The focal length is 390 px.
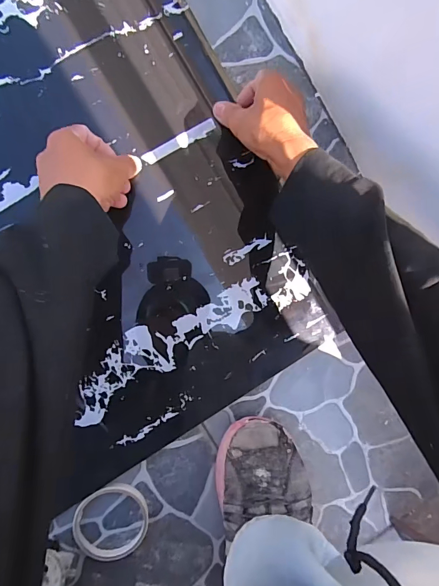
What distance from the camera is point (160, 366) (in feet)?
1.49

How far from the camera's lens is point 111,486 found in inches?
18.12

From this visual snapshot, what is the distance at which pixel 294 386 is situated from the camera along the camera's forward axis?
49.3 cm

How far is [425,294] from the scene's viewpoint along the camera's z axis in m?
0.27

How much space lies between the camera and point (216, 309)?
46.2 centimetres

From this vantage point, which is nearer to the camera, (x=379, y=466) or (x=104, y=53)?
(x=104, y=53)

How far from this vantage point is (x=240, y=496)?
43.8cm

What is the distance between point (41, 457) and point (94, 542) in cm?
31.4

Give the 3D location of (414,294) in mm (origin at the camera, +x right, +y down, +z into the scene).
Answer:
(137, 1, 276)

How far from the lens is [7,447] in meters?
0.21

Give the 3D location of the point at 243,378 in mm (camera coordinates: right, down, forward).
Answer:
(29, 102, 470)

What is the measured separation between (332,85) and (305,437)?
42.4 centimetres

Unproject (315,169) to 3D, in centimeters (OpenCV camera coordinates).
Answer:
(8.5, -10.8, 34.3)

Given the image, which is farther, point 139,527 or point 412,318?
point 139,527

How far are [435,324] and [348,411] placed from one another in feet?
0.90

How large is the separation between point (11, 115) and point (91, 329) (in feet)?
0.81

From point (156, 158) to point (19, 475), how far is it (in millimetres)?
343

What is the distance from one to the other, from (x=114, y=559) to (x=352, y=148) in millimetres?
569

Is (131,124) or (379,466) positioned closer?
(131,124)

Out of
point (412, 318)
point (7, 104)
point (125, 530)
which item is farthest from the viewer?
point (125, 530)

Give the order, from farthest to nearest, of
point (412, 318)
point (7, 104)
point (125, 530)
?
point (125, 530), point (7, 104), point (412, 318)

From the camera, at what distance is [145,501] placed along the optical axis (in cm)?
47.3

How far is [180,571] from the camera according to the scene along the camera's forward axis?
0.48 m
